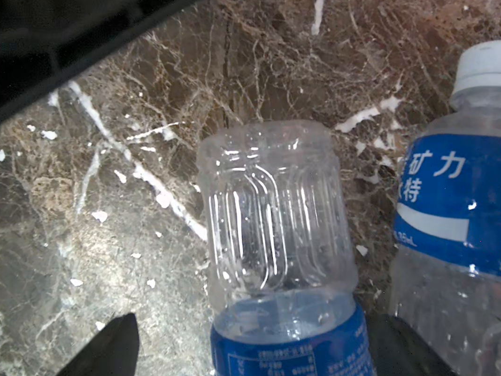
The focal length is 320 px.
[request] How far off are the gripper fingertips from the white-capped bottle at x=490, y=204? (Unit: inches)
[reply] approx 3.6 inches
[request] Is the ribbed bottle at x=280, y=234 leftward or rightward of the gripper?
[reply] Easy: right.
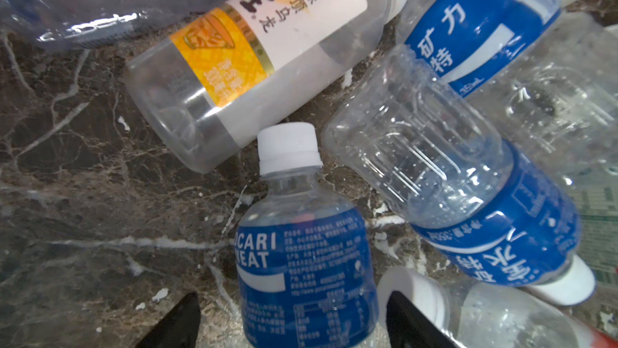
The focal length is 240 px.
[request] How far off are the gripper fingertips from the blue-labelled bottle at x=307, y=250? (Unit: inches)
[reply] approx 0.9 inches
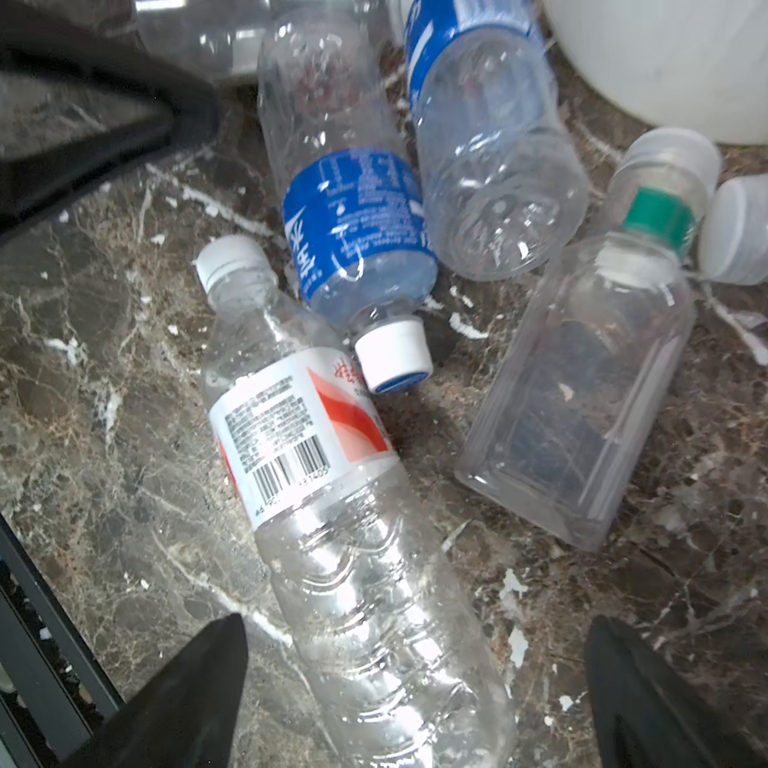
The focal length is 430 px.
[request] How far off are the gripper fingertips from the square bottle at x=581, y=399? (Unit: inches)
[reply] approx 3.9 inches
